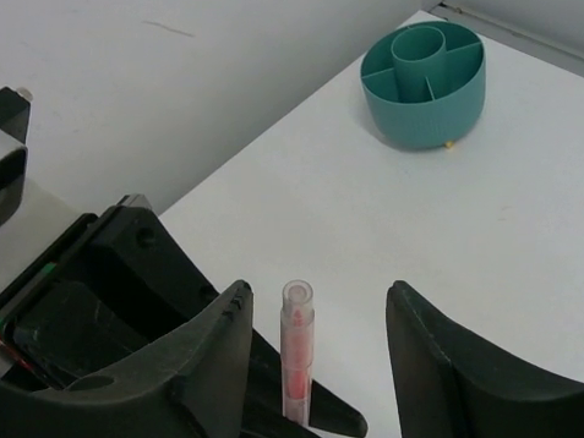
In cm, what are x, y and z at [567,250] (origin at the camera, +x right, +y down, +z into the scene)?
(28.4, 3.2, 47.5)

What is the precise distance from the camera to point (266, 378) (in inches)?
7.20

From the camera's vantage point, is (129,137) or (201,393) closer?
(201,393)

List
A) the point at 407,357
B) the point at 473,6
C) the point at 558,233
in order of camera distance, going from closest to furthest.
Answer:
the point at 407,357 → the point at 558,233 → the point at 473,6

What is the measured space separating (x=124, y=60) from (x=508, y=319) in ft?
1.826

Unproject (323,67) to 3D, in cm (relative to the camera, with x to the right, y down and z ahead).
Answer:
(5.6, -26.1, 83.0)

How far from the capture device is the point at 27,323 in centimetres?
14.7

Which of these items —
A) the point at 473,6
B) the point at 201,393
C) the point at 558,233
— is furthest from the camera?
the point at 473,6

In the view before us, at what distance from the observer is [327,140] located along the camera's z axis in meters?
0.668

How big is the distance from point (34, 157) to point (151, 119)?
0.157m

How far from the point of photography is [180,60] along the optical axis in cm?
68.1

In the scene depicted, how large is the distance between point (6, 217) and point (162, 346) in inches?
3.84

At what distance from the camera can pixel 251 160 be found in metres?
0.694

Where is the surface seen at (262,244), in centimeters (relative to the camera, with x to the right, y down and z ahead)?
(-3.6, 3.1, 60.7)

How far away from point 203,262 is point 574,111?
49.7cm

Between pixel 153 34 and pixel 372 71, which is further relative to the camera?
pixel 153 34

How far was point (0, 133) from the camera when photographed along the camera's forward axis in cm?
13.2

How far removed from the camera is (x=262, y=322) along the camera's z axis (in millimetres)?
547

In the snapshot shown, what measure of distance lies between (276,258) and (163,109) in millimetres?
289

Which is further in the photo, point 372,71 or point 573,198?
point 372,71

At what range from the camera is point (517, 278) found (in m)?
0.477

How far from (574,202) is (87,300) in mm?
508

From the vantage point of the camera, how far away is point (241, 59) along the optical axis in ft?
2.405
